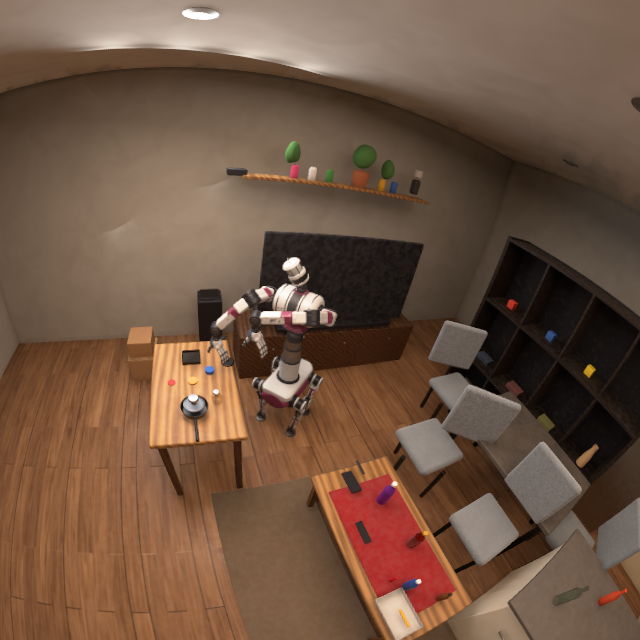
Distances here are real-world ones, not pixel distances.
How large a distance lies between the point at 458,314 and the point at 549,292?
296.5 cm

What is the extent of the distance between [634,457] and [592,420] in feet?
2.277

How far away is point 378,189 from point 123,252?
2801 mm

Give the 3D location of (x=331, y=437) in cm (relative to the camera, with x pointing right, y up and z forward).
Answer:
(10.8, -110.0, 272.7)

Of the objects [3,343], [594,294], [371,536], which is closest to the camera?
[371,536]

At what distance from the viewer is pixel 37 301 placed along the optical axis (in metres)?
2.508

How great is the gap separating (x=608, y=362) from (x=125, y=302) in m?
4.924

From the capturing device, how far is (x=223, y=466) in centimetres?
225.1

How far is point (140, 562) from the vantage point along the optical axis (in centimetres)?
138.5

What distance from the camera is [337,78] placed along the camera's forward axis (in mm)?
2099

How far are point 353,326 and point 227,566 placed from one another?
101.65 inches

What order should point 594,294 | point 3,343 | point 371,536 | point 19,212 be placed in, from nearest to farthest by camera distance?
point 371,536 → point 594,294 → point 19,212 → point 3,343

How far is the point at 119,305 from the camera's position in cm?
300.6

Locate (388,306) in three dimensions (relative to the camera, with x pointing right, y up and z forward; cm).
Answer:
(78.3, 15.4, 344.4)

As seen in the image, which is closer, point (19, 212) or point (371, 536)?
point (371, 536)

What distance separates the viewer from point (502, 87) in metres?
1.163

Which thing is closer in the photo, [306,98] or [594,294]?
[594,294]

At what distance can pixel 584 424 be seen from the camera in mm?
1992

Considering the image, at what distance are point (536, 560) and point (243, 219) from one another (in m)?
4.131

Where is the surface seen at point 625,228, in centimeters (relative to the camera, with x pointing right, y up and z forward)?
(373.4, 111.8, 228.6)

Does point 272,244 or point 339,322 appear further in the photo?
point 339,322

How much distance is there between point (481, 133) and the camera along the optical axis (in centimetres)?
274.9

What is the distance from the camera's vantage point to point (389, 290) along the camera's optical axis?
330.9 cm
